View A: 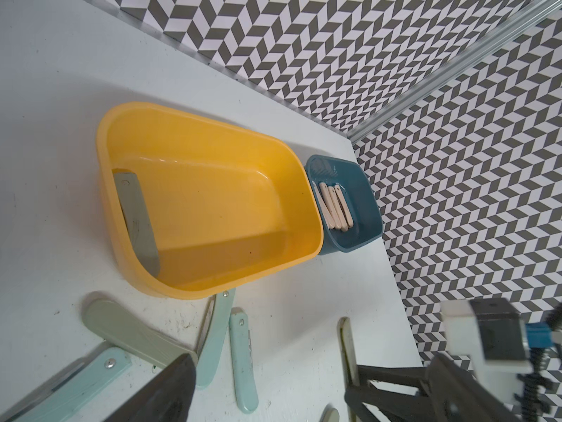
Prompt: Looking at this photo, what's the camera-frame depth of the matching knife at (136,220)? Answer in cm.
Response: 23.7cm.

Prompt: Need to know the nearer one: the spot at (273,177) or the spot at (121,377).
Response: The spot at (121,377).

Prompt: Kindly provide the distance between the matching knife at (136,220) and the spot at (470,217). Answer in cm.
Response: 73.4cm.

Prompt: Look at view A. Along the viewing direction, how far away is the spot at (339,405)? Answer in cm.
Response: 35.0cm.

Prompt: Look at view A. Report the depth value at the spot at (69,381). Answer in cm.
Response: 17.4cm.

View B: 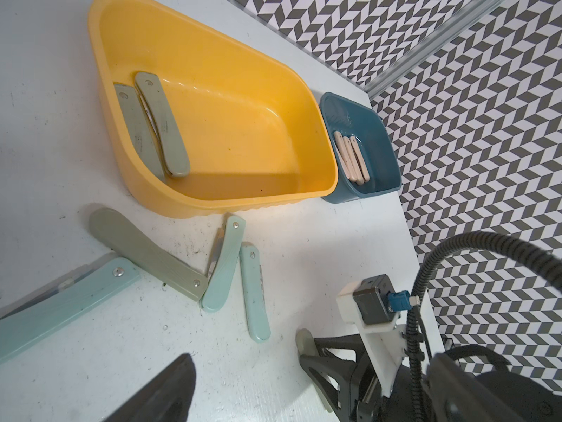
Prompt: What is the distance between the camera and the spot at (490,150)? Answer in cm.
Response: 55.2cm.

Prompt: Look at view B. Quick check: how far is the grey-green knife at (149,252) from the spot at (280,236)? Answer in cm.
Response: 16.0cm.

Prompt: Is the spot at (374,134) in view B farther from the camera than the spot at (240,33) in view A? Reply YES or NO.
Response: YES.

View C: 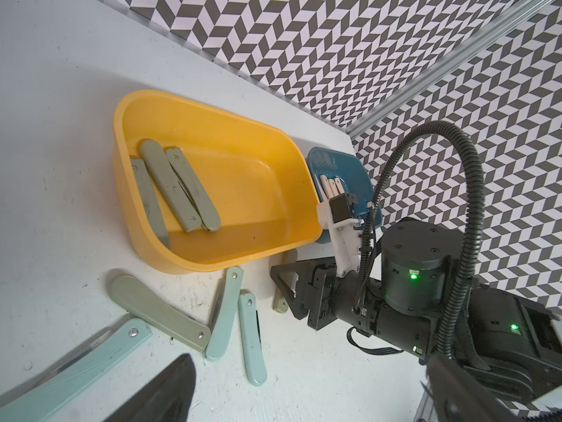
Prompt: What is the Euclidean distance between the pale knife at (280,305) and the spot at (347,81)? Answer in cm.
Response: 52.7cm.

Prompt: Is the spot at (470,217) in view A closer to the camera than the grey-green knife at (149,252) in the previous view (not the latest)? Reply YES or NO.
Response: NO.

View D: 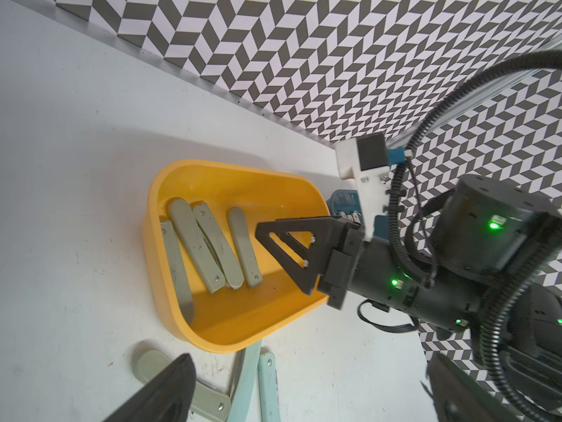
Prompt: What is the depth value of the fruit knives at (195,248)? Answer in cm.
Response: 26.5cm.

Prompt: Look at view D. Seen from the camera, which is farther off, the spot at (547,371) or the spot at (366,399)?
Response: The spot at (366,399).

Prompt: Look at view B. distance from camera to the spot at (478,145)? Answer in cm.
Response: 57.0cm.

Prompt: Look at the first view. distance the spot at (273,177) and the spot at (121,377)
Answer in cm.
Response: 29.2cm.

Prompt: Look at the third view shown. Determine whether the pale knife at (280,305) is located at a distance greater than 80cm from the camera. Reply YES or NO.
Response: NO.

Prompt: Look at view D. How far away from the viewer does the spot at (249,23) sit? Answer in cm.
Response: 33.6cm.

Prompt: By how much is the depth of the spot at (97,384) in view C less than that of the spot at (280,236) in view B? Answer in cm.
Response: 13.4cm.

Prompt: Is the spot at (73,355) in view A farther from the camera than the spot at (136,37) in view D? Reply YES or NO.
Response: NO.

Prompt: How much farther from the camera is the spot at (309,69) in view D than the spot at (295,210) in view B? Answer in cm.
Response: 7.0cm.

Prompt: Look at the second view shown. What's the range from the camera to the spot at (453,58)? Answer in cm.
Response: 58.6cm.

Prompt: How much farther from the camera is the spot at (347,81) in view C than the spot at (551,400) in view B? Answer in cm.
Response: 48.2cm.

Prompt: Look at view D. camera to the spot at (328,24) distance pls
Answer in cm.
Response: 36.0cm.

